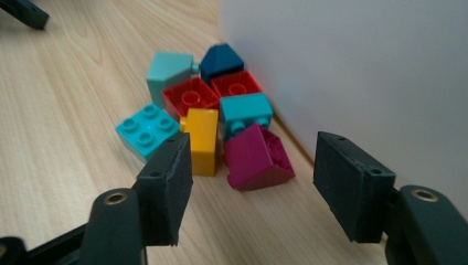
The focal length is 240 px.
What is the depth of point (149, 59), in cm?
22.6
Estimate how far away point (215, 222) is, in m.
0.14
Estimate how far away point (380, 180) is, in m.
0.07
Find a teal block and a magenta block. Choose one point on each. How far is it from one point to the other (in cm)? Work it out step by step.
Teal block: at (172, 67), depth ≈ 17.5 cm
Magenta block: at (255, 156), depth ≈ 14.2 cm
Offset across the image ≈ 8.4 cm
Depth offset = 17.5 - 14.2 = 3.3 cm
Straight-line distance = sqrt(offset across the image^2 + depth offset^2) = sqrt(8.4^2 + 3.3^2) = 9.0 cm
